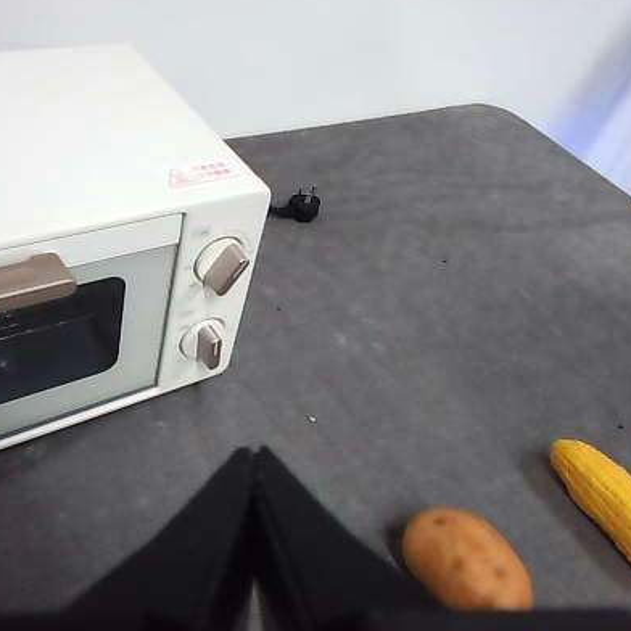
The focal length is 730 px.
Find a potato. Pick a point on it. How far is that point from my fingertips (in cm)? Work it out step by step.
Where the fingertips would meet: at (257, 499), depth ≈ 12.3 cm
Potato: at (456, 552), depth ≈ 47.4 cm
Ahead = object depth − fingertip depth = 47.4 − 12.3 = 35.1 cm
Right of the fingertips ≈ 13.1 cm
Down from the fingertips ≈ 11.8 cm
Distance = √(ahead² + right² + down²) = √(35.1² + 13.1² + 11.8²) = 39.3 cm
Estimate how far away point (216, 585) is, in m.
0.087
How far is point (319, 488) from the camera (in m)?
0.557
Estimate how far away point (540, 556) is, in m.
0.548
